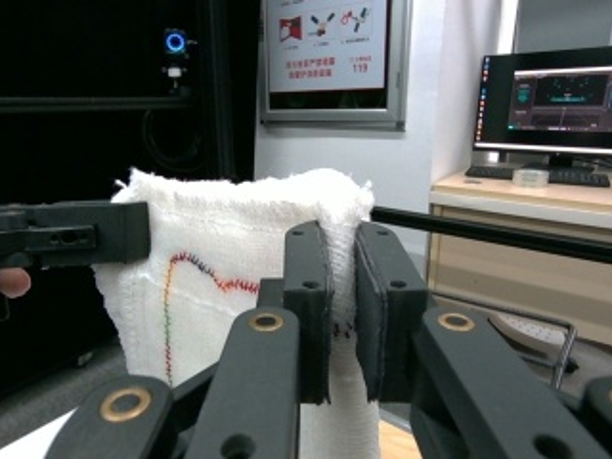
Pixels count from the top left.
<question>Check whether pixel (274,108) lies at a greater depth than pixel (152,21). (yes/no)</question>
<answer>yes</answer>
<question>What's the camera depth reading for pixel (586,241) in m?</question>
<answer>0.90 metres</answer>
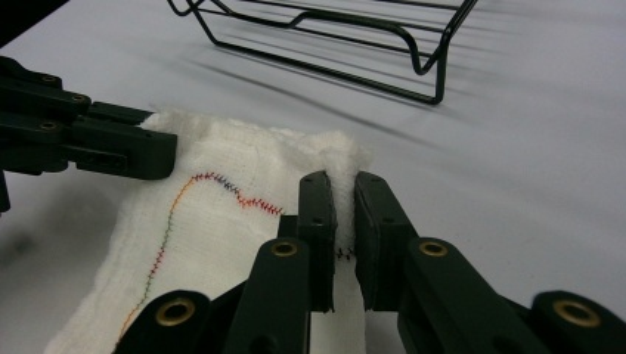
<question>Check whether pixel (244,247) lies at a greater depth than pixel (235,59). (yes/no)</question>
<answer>no</answer>
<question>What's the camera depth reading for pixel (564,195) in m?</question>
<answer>0.13 metres</answer>
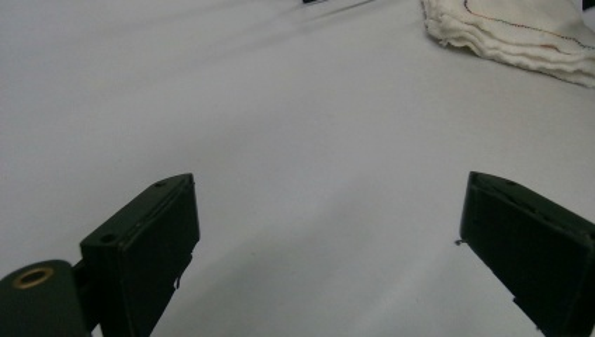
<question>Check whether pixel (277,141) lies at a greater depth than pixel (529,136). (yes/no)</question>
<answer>no</answer>
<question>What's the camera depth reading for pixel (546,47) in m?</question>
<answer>0.25 metres</answer>
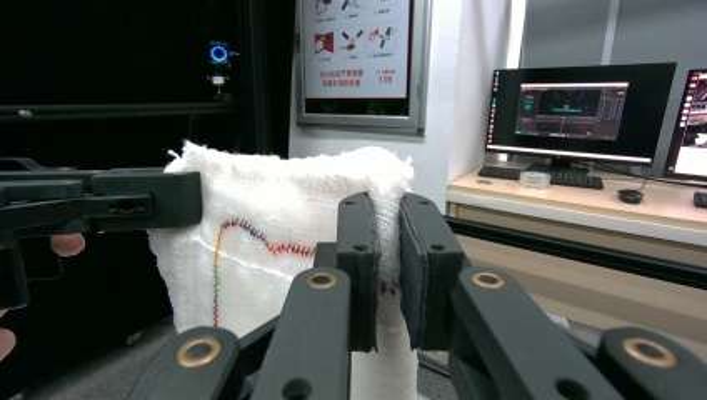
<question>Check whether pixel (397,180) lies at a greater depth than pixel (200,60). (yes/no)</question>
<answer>no</answer>
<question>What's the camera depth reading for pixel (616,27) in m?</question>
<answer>1.47 metres</answer>
